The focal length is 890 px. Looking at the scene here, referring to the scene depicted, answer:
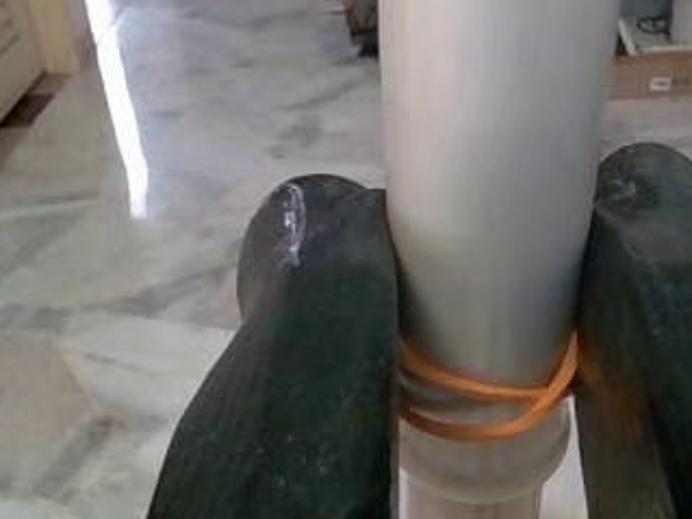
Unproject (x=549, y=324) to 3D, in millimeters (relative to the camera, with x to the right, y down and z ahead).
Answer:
(21, 6, 88)

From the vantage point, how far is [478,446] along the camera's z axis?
0.096 m

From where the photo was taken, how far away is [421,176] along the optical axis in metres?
0.081

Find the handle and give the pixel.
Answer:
(487,85)

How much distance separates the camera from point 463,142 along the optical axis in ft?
0.251

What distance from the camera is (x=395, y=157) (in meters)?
0.085

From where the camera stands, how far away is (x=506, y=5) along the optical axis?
68 mm

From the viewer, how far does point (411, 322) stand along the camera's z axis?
8.9cm

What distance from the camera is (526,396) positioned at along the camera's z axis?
3.63 inches

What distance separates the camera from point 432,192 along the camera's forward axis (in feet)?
0.265
